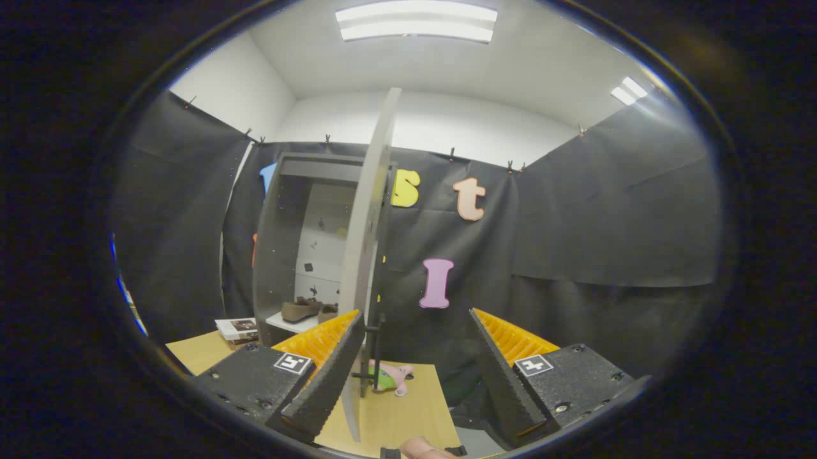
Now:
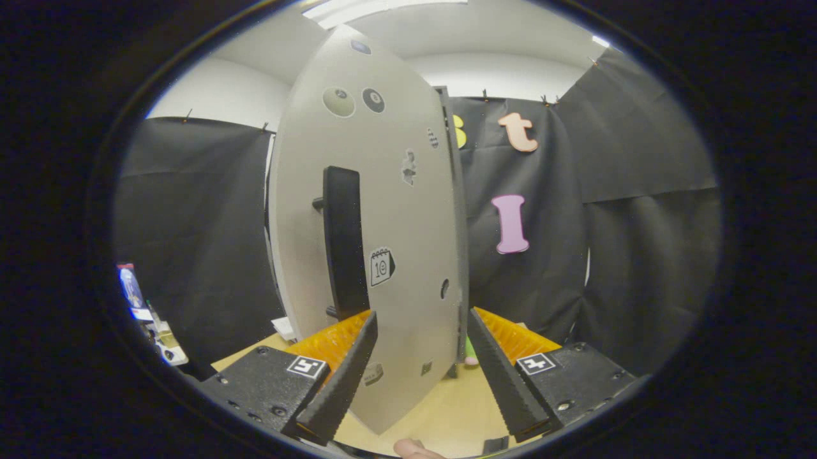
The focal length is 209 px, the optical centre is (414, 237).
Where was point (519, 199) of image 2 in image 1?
[449, 264]
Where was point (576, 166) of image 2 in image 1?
[517, 238]
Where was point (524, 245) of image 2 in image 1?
[445, 303]
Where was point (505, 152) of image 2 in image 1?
[449, 217]
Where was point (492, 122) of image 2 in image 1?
[448, 184]
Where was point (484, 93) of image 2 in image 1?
[451, 151]
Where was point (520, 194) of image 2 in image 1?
[451, 260]
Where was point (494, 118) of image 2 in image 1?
[451, 180]
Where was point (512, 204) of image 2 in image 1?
[442, 267]
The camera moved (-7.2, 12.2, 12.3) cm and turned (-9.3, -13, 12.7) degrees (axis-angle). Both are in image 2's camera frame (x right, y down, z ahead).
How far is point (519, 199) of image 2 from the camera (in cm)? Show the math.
Same point in image 1: (449, 264)
Lens distortion: too large to triangulate
Depth ≈ 90.3 cm
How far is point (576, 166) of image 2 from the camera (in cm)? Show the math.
Same point in image 1: (517, 238)
Lens distortion: too large to triangulate
Depth ≈ 80.1 cm
